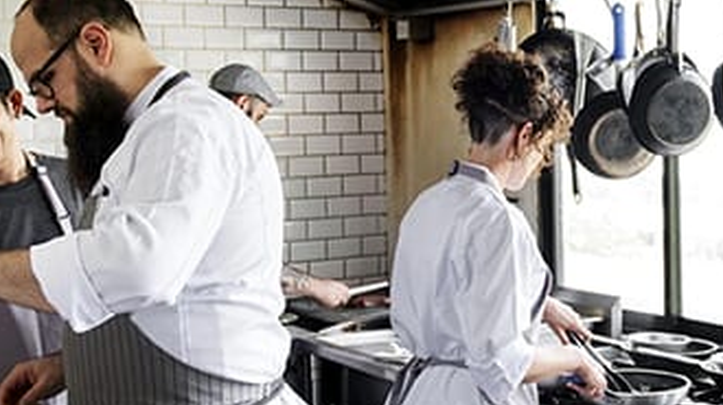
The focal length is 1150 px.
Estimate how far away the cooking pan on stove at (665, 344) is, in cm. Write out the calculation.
Edges: (624, 339), (717, 349)
True span ≈ 31.6 cm
Span in pixels = √((717 - 624)² + (349 - 339)²) = 94 px
Distance from the camera = focal length · true span / span in pixels = 1150 · 31.6 / 94 = 386.6 cm
